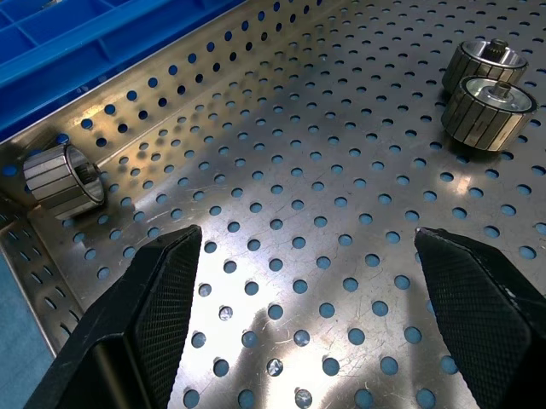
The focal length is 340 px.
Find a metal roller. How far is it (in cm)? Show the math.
Position in the image: (488, 111)
Edge pixels: (452, 96), (520, 130)
Apparent span = sqrt((520 - 452)**2 + (130 - 96)**2) = 76 px
True span ~ 3.3 cm
Distance from the camera = focal length * true span / apparent span = 340 * 3.3 / 76 = 14.8 cm
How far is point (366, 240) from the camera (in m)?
0.151
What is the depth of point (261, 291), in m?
0.145
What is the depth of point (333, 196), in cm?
16.7
